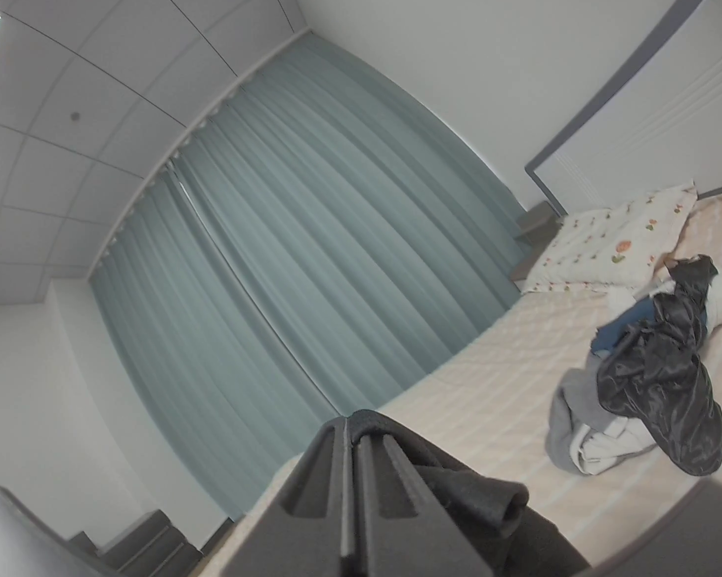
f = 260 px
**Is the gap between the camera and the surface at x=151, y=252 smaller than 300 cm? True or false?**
True.

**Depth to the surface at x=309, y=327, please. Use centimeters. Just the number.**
156

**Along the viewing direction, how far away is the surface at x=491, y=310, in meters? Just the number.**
1.43

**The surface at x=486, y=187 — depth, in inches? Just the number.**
57

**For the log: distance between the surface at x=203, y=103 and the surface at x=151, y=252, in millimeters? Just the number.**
1337

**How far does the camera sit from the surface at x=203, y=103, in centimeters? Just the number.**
160

